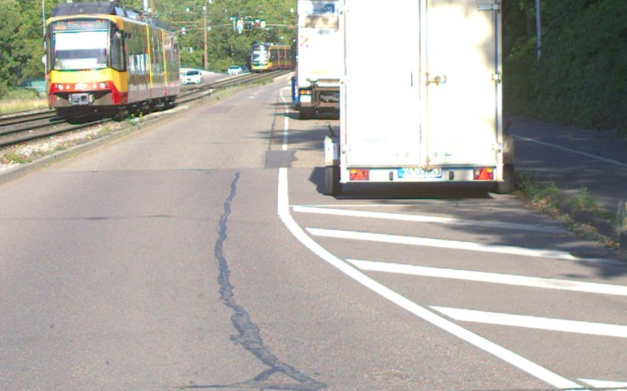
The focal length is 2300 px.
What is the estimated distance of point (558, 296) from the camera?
1580cm

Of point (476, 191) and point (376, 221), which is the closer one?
point (376, 221)

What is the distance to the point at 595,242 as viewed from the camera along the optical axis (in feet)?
67.5

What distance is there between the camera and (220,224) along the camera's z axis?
75.7 feet

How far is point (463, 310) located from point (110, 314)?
89.1 inches

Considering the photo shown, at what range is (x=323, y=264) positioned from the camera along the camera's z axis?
18331 mm

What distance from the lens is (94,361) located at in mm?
12261

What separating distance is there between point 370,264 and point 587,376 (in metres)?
6.77

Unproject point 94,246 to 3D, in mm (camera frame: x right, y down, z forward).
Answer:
(-1953, 446, 20461)

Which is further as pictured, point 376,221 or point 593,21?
point 593,21

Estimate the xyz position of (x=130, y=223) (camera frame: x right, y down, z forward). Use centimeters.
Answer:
(-185, 29, 2329)

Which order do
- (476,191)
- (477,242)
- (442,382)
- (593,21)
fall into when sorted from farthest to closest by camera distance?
(593,21) → (476,191) → (477,242) → (442,382)

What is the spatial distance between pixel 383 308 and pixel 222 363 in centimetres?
283

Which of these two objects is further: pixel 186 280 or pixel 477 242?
pixel 477 242

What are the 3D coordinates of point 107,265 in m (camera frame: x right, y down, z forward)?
(-1.64, 0.55, 18.24)

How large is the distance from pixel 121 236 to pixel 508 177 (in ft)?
22.7

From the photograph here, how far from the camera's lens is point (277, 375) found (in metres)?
11.7

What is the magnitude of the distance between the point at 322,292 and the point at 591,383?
16.4 feet

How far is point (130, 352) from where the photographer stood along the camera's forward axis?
12707 millimetres

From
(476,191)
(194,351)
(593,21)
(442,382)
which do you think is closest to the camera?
(442,382)

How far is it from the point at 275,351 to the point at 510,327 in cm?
178

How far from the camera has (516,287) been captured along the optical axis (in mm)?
16395

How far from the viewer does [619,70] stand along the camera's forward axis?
46916 mm
